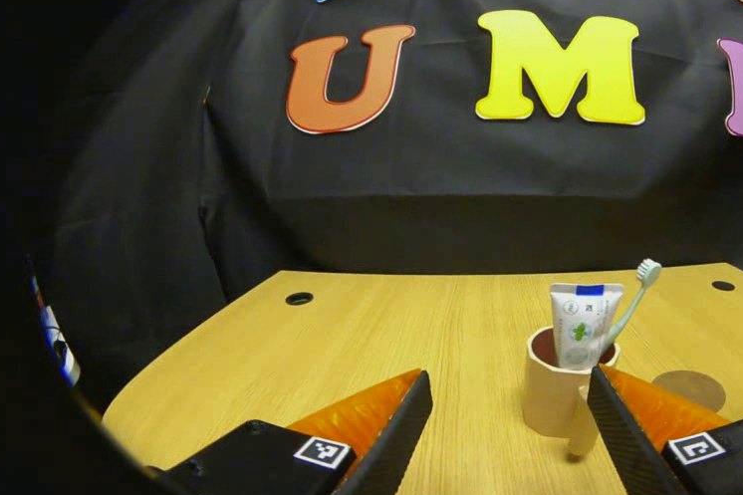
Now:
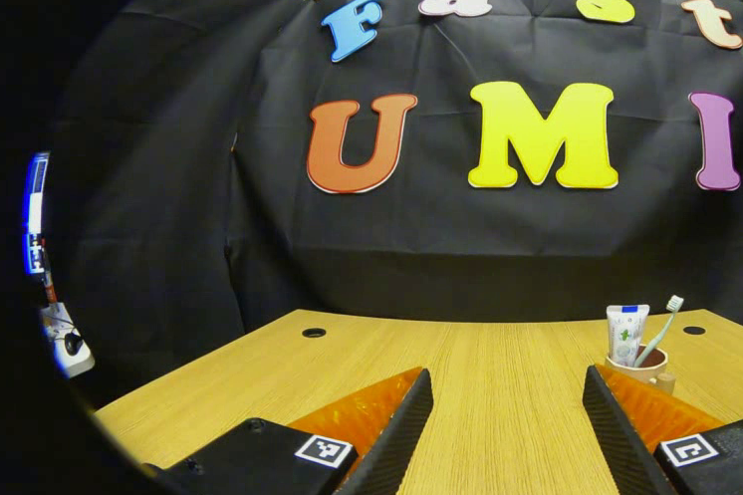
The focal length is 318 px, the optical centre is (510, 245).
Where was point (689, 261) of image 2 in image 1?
[715, 210]
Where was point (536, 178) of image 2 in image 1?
[554, 110]
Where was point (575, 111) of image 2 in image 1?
[597, 42]
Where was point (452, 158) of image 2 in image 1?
[456, 89]
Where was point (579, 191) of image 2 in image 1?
[602, 126]
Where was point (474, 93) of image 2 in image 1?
[482, 20]
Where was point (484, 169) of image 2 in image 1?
[494, 99]
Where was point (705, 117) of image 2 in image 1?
[734, 63]
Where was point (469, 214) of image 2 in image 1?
[477, 149]
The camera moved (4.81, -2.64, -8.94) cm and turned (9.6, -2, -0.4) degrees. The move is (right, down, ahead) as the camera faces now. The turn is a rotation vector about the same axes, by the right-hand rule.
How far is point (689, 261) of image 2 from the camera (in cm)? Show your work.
Same point in image 1: (715, 210)
Lens distortion: too large to triangulate
Estimated depth ~ 70.0 cm
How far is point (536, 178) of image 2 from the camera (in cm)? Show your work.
Same point in image 1: (554, 110)
Lens distortion: too large to triangulate
Estimated depth ~ 66.6 cm
